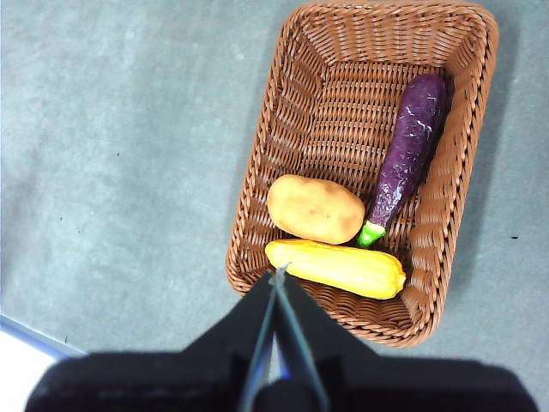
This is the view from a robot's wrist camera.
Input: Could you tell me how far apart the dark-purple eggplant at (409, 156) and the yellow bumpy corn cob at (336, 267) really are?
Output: 4.6 inches
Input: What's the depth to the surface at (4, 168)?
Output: 22.5 inches
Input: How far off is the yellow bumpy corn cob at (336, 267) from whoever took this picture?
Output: 13.6 inches
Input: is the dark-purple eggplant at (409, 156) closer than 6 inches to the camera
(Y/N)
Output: N
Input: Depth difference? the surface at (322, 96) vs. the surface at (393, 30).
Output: 2.2 inches
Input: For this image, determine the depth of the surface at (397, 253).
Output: 14.5 inches
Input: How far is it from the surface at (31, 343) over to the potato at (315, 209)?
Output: 17.1 inches
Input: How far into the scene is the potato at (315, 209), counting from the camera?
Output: 13.3 inches
